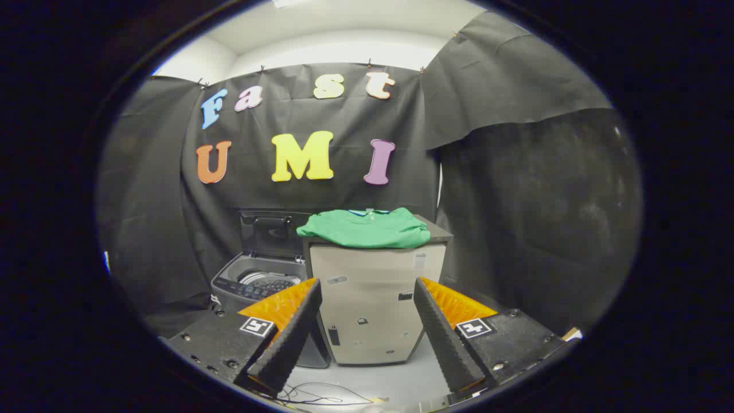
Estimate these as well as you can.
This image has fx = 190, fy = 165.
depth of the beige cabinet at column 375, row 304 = 477 millimetres
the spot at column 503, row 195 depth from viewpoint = 573 millimetres
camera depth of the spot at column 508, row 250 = 555 millimetres
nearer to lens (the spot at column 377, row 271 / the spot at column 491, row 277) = the spot at column 377, row 271
